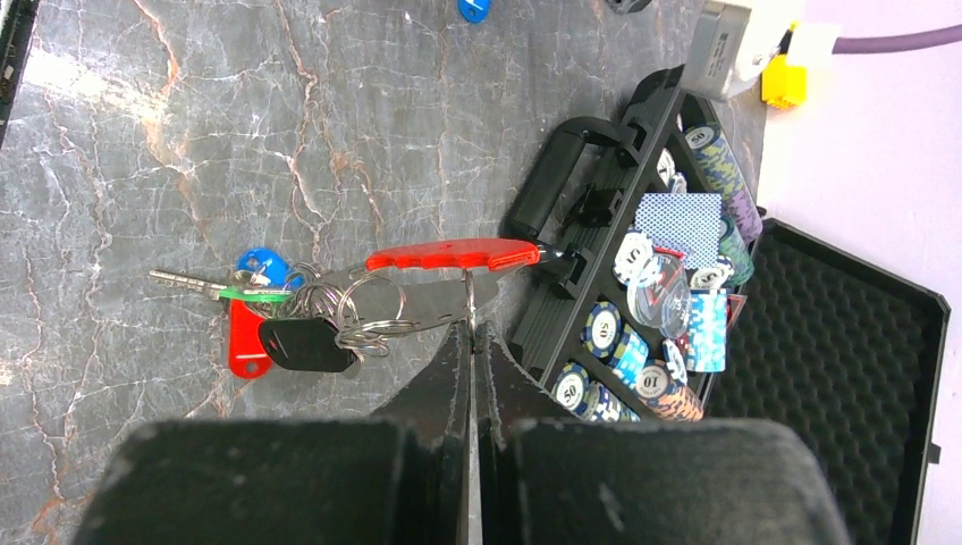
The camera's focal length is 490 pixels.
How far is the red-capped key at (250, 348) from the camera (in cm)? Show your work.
Real size ≈ 3.5 cm
Endpoints: (250, 311), (250, 378)
Apparent size = 378 - 311 = 67 px
Depth = focal length × real size / apparent size = 490 × 3.5 / 67 = 25.6 cm
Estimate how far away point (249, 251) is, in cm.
25.1
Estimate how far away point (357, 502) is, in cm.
3.0
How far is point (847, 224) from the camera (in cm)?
58.7
